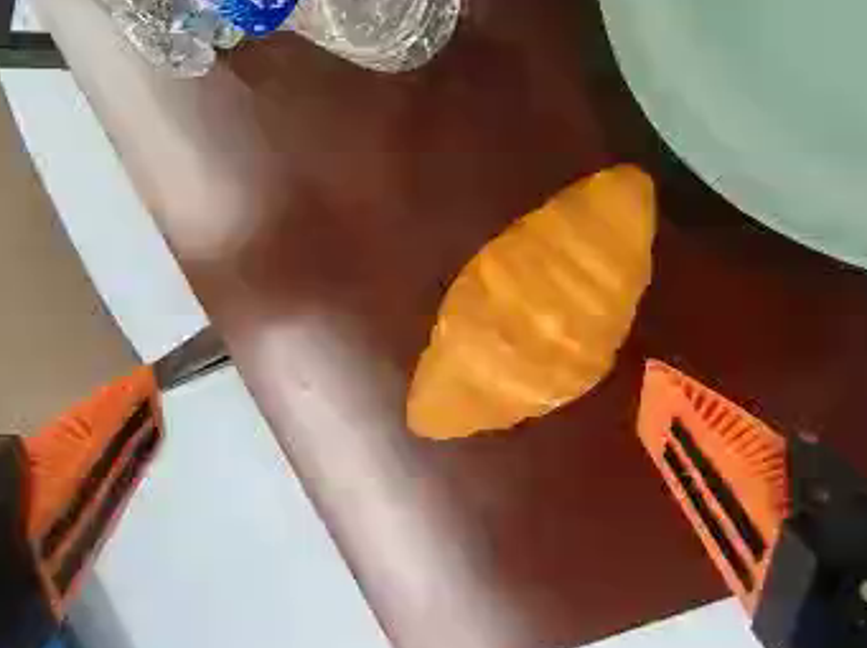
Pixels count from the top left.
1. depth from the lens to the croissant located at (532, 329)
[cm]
22.0
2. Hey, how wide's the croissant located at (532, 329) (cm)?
6.5
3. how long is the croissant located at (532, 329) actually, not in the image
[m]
0.107
